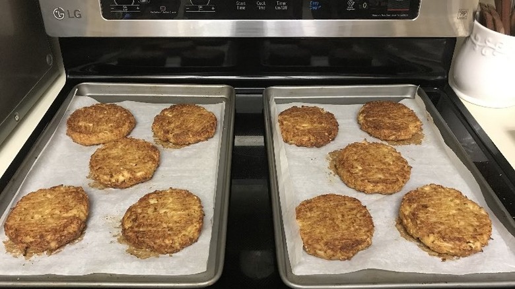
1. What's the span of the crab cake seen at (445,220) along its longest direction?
about 12 cm
